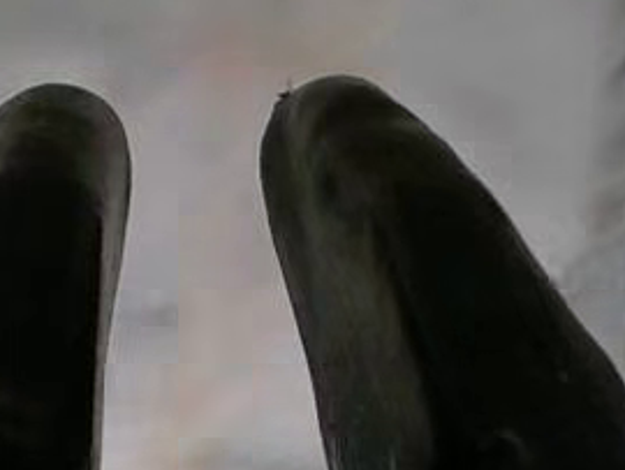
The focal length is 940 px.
How far is the spot at (478, 221) from where the picture was taken? No need to be exact. 3 inches
Tell me how far into the scene the spot at (561, 47) sits, measured from the camera. No need to be exact. 34 inches
How far away from the viewer does the spot at (623, 410) sit? No need to be exact. 3 inches
Give me the depth of the spot at (140, 56). No need to be exact. 25 inches
What distance separates the spot at (160, 461) from the camera? No need to be exact. 28 inches
Estimate depth: the spot at (559, 8). No need to be exact. 34 inches
I'd like the distance from the camera to the spot at (355, 49). No need to be exact. 29 inches
